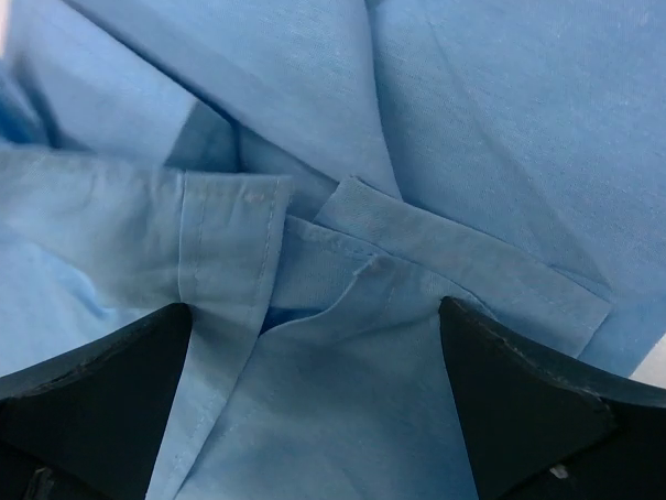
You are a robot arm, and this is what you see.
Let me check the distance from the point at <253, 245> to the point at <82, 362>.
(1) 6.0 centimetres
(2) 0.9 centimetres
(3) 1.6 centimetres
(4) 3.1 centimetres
(1)
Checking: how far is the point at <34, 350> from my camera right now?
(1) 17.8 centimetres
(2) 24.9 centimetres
(1)
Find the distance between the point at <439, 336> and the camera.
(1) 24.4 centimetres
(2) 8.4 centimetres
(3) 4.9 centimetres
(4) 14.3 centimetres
(4)
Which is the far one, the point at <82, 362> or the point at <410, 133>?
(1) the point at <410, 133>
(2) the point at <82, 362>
(1)
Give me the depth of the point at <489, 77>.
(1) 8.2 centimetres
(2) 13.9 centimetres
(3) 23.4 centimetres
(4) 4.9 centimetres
(2)
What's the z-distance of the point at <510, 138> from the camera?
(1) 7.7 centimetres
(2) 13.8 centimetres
(2)
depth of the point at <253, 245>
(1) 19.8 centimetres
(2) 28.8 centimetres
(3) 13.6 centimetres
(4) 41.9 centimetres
(3)
